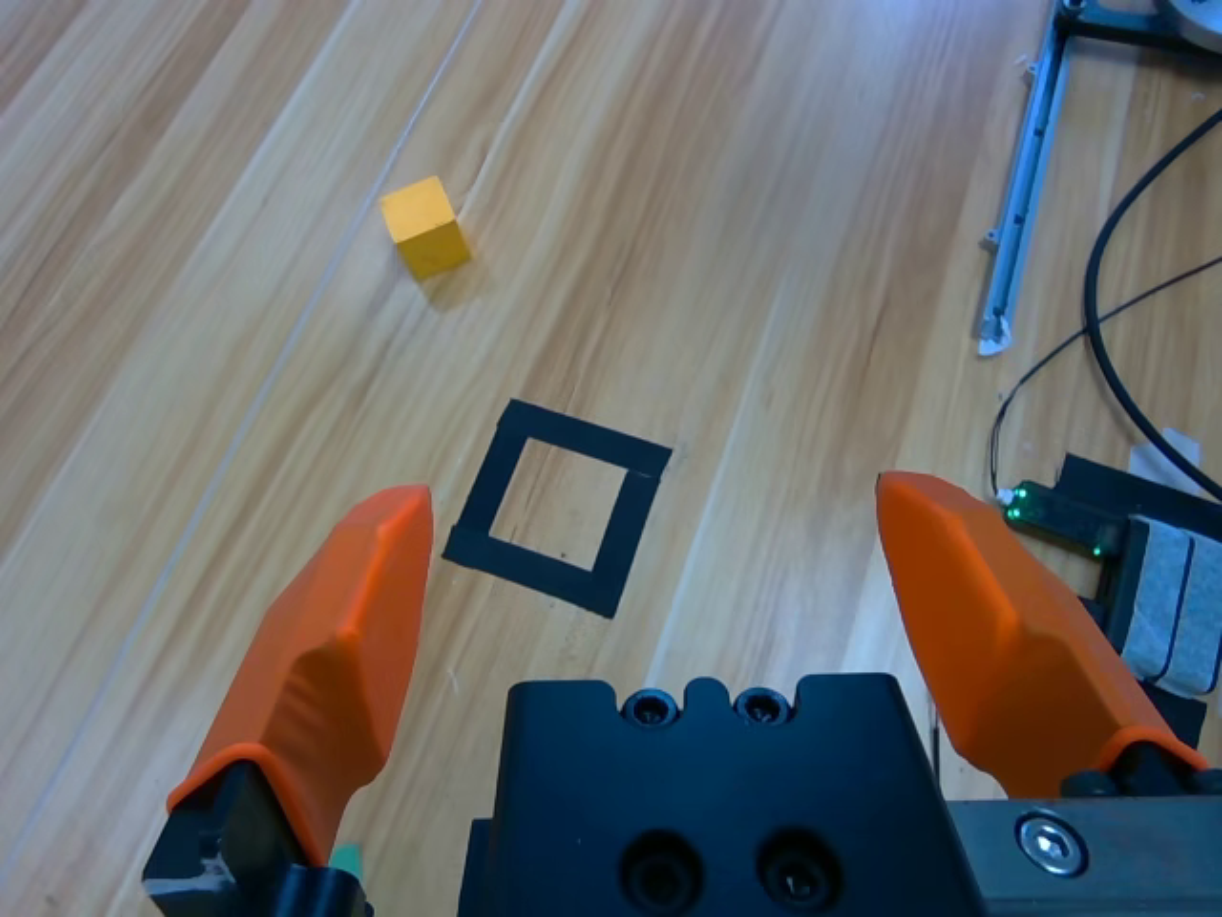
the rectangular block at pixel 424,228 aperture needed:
4 cm
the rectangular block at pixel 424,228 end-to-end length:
5 cm
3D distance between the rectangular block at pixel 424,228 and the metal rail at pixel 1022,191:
36 cm
